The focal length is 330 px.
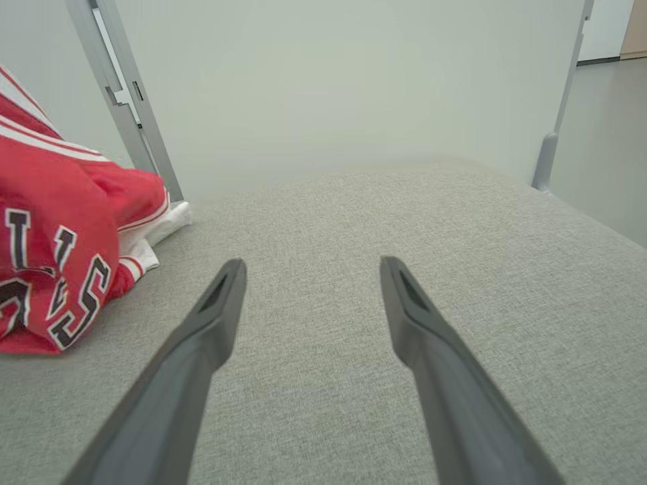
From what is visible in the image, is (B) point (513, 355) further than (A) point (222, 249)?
No

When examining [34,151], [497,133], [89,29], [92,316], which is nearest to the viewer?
[34,151]

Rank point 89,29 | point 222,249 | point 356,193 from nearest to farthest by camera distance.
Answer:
1. point 222,249
2. point 356,193
3. point 89,29

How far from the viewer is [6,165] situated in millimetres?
185

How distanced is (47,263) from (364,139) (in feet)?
2.247

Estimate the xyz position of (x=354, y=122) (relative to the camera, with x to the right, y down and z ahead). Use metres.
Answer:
(0.071, -0.272, 0.755)

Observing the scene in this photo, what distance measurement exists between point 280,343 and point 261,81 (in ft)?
1.956

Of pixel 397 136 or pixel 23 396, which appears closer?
pixel 23 396

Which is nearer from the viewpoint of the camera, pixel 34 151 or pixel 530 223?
pixel 34 151

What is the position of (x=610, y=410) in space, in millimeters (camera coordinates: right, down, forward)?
(158, 92, 187)

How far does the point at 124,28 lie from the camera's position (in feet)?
1.838

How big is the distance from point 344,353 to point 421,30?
28.27 inches

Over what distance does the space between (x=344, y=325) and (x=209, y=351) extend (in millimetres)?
171

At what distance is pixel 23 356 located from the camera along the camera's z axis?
229mm

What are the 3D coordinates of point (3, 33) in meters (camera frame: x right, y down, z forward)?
(-0.554, -0.364, 0.511)

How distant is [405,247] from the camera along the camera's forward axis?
1.015 ft

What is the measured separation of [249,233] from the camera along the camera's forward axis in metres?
0.346

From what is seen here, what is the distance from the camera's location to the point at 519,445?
0.058 meters

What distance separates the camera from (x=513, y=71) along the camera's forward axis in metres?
0.782

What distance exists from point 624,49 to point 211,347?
405.8cm

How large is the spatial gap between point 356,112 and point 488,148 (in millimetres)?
376

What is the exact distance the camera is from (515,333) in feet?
0.754

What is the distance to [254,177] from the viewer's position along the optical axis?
30.01 inches
